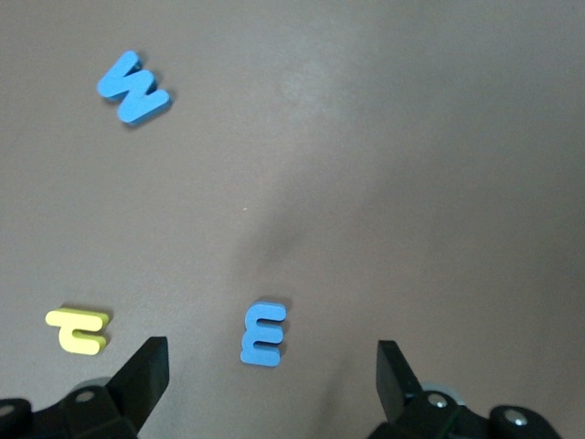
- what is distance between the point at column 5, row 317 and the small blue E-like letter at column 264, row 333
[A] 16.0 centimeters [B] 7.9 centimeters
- [A] 16.0 centimeters
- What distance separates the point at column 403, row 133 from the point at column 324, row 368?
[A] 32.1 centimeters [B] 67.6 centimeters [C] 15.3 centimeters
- [C] 15.3 centimeters
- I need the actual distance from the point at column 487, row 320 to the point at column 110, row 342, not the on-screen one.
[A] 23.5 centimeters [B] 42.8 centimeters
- [A] 23.5 centimeters
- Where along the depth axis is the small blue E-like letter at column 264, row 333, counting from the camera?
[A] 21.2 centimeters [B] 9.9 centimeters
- [A] 21.2 centimeters
